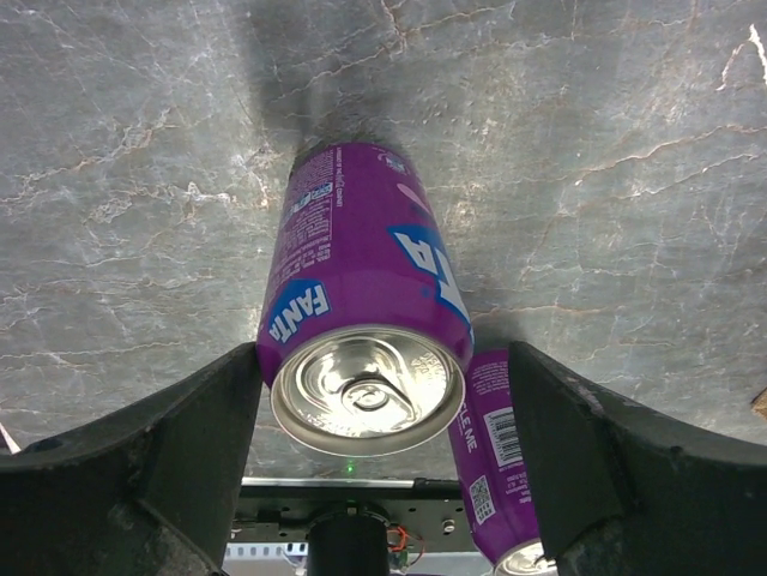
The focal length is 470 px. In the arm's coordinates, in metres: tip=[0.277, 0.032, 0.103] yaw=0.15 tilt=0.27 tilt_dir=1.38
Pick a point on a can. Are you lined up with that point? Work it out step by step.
Can: pixel (363, 345)
Where the gripper would land: (383, 347)
Offset right in the image: about -0.007 m
Offset up in the image: about 0.021 m
Image right, in the arm's axes = (cos(yaw), sin(yaw)) = (cos(0.15), sin(0.15)) = (0.989, 0.149)
Image up, in the arm's axes = (-sin(yaw), cos(yaw)) = (-0.149, 0.989)
Move = offset right * image right + offset up * image up = -0.007 * (0.989, 0.149) + 0.021 * (-0.149, 0.989) = (-0.010, 0.020) m
Target = tip + move = (0.277, 0.032) + (-0.010, 0.020) = (0.267, 0.052) m
Length of the move = sqrt((-0.010)^2 + 0.020^2) = 0.022 m
Lined up (within 0.02 m)? 0.022 >= 0.02, so no
